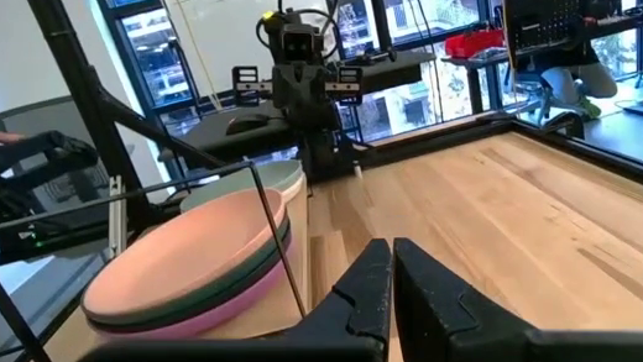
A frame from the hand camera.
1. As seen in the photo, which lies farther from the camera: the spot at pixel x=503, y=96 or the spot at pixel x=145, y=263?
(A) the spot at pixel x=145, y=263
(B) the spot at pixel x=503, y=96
(B) the spot at pixel x=503, y=96
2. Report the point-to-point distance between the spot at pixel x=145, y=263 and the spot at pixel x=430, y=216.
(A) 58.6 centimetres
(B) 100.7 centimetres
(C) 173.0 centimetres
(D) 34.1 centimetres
(D) 34.1 centimetres
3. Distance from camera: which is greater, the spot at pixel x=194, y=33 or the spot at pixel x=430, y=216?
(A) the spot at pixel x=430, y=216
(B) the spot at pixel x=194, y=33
(B) the spot at pixel x=194, y=33
